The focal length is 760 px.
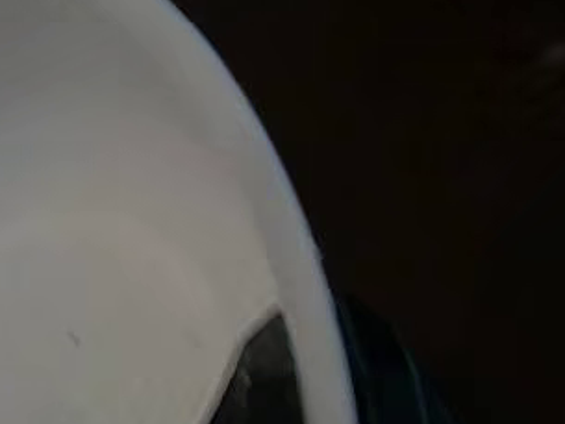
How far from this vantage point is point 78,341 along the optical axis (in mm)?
121

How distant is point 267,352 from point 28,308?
2.57 inches

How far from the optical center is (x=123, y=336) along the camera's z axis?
4.65 inches

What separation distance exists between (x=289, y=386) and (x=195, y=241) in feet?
0.142

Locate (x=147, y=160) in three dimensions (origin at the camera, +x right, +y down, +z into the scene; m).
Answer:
(-0.020, -0.008, 0.112)

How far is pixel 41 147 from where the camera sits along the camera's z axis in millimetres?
122

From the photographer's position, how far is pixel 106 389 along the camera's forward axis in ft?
0.390

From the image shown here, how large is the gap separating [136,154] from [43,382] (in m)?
0.042

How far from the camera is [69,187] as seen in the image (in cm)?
12.2

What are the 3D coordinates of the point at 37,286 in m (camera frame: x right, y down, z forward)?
(-0.041, 0.012, 0.125)

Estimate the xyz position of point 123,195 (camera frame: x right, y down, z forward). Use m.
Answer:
(-0.025, -0.003, 0.118)

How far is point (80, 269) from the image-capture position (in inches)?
4.80

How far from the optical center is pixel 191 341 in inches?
4.43

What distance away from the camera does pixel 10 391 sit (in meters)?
0.126

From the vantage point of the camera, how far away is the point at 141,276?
11.7 centimetres
